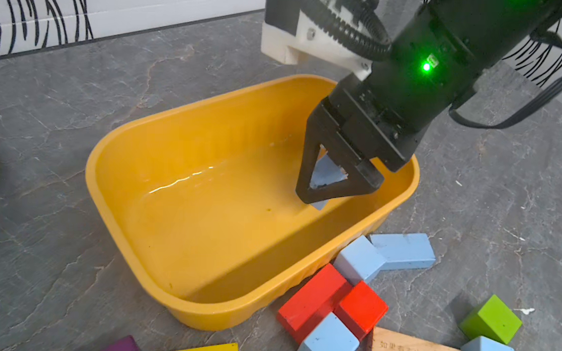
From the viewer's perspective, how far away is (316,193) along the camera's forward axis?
27.8cm

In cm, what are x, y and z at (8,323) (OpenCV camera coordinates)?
(-17.9, 9.4, 23.8)

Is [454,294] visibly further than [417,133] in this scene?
Yes

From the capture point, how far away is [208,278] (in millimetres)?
269

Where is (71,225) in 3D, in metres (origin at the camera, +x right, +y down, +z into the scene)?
(-0.164, 0.040, 0.290)

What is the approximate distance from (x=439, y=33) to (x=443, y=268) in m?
0.21

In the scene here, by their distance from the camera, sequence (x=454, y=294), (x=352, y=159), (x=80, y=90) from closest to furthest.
(x=352, y=159) < (x=454, y=294) < (x=80, y=90)

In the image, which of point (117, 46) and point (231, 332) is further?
point (117, 46)

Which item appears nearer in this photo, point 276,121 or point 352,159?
point 352,159

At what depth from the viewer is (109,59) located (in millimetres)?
431

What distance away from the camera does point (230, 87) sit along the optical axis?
0.43m

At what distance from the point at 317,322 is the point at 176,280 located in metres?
0.11

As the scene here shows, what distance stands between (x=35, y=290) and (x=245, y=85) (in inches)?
11.45

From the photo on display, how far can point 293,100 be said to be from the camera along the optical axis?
1.184ft

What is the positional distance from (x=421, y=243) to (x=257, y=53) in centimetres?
32.4

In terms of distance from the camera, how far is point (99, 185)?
248 millimetres

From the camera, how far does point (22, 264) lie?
10.44 inches

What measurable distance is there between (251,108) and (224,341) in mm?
195

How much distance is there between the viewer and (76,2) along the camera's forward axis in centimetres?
46.3

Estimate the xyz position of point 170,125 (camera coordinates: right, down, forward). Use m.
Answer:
(-0.086, -0.035, 0.293)

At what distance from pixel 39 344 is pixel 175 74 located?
0.970ft

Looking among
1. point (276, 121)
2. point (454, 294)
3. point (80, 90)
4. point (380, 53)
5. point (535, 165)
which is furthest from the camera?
point (535, 165)

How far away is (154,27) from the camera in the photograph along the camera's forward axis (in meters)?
0.53
